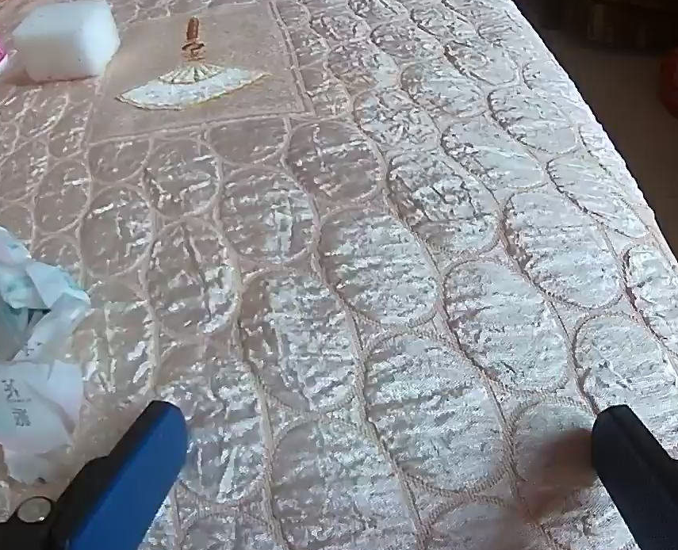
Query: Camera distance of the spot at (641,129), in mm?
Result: 831 mm
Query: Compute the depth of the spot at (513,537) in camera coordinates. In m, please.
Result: 0.094 m
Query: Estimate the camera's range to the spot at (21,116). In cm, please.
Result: 21.9 cm
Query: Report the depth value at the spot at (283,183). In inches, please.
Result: 6.5 in
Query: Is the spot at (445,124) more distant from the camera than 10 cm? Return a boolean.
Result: true
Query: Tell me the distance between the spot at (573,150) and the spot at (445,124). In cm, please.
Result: 5.2 cm
